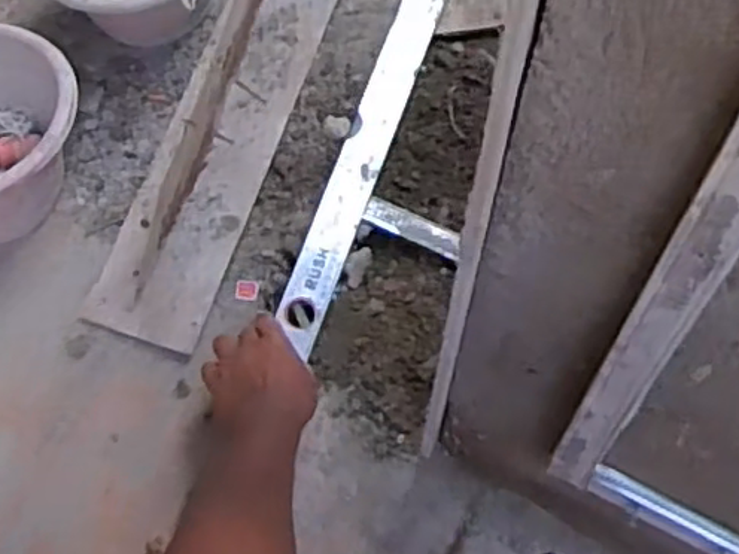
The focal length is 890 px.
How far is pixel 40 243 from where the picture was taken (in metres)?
1.009

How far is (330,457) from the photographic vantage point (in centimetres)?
89.1

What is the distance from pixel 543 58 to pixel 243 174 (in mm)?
603

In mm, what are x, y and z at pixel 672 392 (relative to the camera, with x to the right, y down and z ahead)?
(191, 72, 600)

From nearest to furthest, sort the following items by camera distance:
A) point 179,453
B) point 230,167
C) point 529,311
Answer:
point 529,311 → point 179,453 → point 230,167

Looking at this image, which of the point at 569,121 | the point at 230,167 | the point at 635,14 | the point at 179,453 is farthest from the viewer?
the point at 230,167

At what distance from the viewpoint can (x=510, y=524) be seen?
876 mm

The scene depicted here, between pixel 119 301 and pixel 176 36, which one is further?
pixel 176 36

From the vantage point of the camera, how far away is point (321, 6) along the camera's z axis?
1.058 m

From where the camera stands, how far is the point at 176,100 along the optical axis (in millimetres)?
1056

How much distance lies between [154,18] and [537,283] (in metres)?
0.689

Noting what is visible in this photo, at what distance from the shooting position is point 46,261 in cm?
99.8

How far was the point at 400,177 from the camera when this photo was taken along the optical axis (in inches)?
40.14

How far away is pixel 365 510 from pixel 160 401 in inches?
9.23

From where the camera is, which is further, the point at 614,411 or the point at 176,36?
the point at 176,36

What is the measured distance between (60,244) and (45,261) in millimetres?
26

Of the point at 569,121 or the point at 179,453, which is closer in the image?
the point at 569,121

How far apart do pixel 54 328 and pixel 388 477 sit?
395mm

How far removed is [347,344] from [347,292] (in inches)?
2.25

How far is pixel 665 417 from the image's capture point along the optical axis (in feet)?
2.082

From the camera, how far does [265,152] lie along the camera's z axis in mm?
1000

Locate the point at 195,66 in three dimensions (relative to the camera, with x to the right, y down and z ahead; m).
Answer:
(-0.211, -0.256, 1.056)

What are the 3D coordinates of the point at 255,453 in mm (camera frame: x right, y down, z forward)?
(-86, 131, 668)
